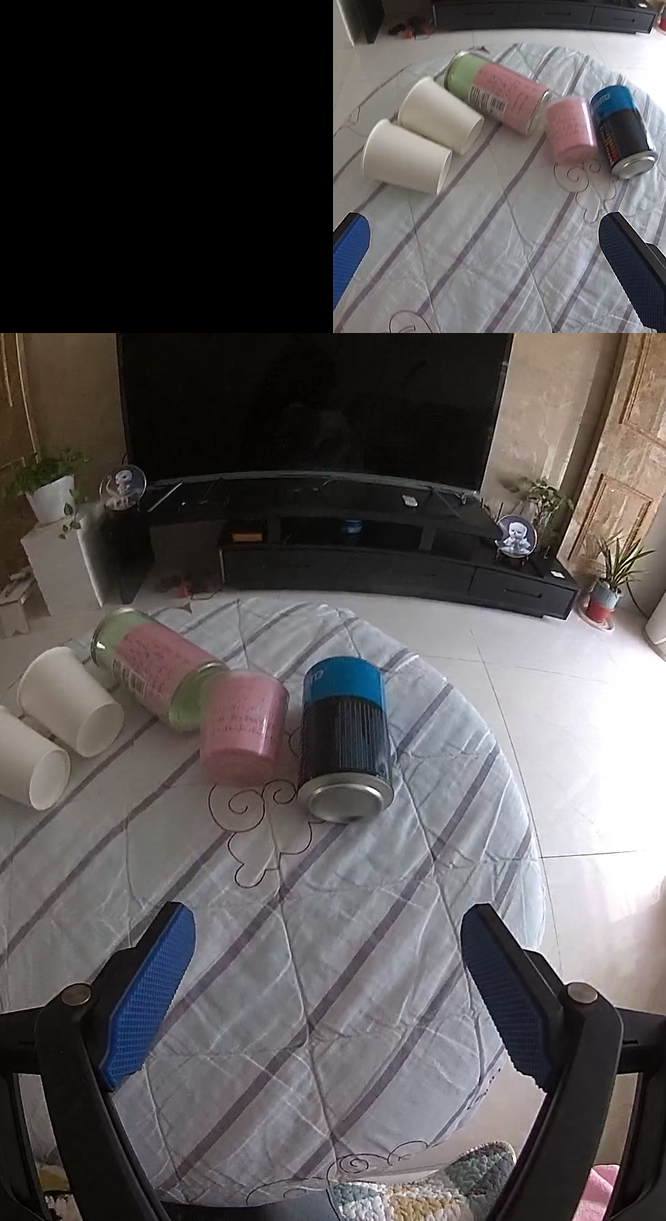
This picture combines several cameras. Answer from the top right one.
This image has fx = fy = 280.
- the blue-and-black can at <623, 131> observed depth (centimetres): 30
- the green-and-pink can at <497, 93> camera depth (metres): 0.33
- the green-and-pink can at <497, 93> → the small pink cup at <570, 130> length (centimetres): 10
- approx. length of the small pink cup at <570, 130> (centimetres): 8
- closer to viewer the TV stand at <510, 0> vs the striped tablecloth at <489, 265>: striped tablecloth
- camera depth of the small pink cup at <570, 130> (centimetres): 31
